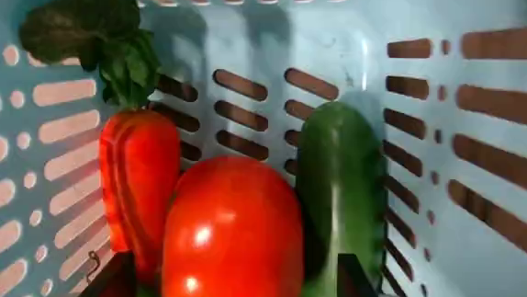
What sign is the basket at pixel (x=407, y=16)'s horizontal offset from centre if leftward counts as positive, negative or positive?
negative

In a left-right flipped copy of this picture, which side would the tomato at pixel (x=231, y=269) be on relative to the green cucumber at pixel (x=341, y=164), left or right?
right

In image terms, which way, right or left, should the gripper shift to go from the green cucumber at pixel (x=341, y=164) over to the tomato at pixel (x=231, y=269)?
left

